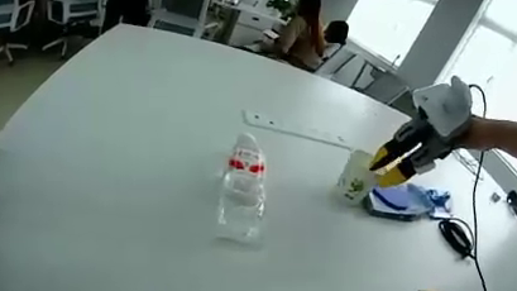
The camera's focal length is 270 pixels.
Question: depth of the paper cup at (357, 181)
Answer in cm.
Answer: From where the picture was taken, the paper cup at (357, 181) is about 44.0 centimeters away.

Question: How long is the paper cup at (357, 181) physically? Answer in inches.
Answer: In real life, the paper cup at (357, 181) is about 3.6 inches long.

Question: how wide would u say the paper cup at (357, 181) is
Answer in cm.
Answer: The span of the paper cup at (357, 181) from edge to edge is 5.6 centimeters.

